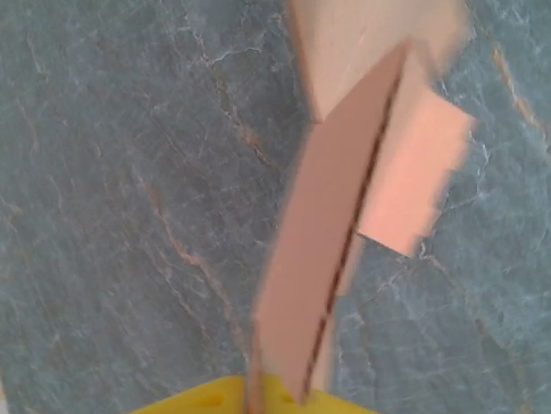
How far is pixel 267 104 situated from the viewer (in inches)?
13.00

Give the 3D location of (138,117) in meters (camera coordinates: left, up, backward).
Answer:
(0.114, 0.074, -0.367)

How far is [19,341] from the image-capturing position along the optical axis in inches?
17.95

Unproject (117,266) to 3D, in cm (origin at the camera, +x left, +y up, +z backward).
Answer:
(14.4, -5.4, -39.7)

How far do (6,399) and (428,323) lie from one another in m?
0.469

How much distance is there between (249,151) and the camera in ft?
1.116

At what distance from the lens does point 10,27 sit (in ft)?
1.295

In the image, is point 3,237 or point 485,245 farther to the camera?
point 3,237

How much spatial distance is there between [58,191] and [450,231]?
1.105 ft

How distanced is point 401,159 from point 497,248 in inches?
3.53

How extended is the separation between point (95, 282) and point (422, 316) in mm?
287

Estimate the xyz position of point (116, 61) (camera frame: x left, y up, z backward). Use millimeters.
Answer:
(131, 119, -365)

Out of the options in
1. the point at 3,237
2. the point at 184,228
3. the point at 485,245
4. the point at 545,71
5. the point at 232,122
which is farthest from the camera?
the point at 3,237

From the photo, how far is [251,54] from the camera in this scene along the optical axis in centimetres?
32.8

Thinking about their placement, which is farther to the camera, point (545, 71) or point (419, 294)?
point (419, 294)

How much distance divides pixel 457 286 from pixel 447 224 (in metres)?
0.043

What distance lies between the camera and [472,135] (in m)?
0.291

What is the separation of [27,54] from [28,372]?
0.329 meters

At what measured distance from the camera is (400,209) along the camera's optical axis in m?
0.281

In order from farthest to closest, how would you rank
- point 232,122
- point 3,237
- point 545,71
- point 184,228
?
point 3,237
point 184,228
point 232,122
point 545,71

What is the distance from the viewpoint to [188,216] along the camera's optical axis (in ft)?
1.200

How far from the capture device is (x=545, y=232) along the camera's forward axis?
0.286 metres

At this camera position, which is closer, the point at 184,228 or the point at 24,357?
the point at 184,228
